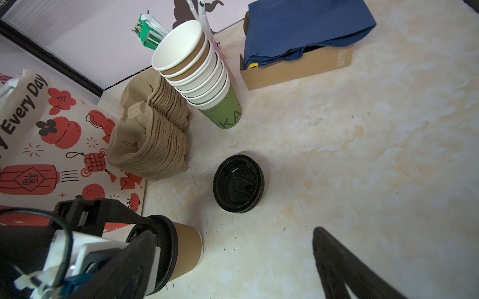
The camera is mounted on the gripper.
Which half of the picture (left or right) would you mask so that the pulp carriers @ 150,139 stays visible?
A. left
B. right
B.
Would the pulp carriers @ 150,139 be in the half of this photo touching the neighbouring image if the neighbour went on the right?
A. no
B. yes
A.
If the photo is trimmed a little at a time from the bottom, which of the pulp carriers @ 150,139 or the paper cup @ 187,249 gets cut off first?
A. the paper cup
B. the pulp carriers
A.
